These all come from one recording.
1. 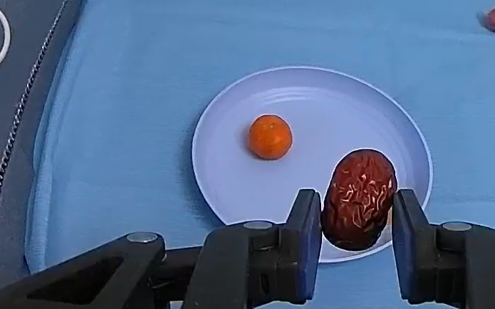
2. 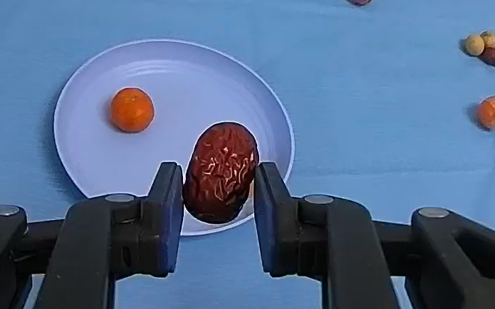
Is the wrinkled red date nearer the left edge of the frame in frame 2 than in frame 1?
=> yes
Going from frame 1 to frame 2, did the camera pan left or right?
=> right
